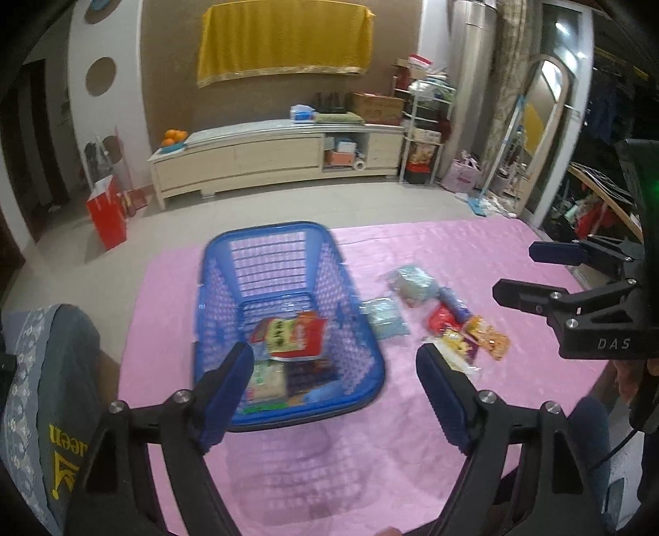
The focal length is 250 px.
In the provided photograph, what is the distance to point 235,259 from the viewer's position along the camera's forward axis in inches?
13.69

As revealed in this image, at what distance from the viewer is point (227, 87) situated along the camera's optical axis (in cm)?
120.4

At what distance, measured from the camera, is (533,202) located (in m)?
1.48

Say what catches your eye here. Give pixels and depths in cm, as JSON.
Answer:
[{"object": "blue plastic basket", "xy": [218, 297], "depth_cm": 30.9}, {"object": "green cracker pack", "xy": [266, 379], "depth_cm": 27.8}]

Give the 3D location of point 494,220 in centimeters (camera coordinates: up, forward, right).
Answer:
(17.3, 65.4, 49.6)

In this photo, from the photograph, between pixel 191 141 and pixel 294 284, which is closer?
pixel 294 284

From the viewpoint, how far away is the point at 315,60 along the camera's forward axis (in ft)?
3.88

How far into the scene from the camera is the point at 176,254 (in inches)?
18.35

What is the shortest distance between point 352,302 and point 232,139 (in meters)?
1.37

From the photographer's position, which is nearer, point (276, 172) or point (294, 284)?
point (294, 284)

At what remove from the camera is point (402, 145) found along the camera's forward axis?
5.113 feet

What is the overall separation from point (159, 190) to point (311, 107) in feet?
3.55

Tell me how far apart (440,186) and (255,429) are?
201.3 centimetres

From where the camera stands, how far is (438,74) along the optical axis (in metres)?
1.25

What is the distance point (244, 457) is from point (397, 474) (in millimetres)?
186

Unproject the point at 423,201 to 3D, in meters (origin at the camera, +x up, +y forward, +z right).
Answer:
(0.494, 1.554, 0.598)

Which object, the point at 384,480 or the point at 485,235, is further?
the point at 485,235

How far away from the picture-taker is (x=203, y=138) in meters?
1.16
